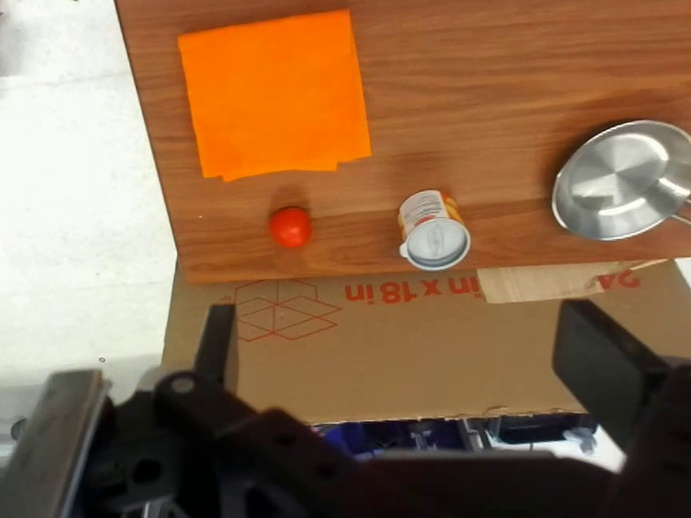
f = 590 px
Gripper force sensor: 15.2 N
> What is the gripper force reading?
The gripper force reading is 15.2 N.
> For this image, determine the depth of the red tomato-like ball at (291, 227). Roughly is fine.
61 centimetres
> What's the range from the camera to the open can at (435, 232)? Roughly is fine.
57 centimetres
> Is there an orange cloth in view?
Yes, an orange cloth is lying on the wooden surface.
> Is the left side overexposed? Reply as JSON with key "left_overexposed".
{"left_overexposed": true}
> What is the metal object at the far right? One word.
Pan
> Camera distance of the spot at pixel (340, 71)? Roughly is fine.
53 centimetres
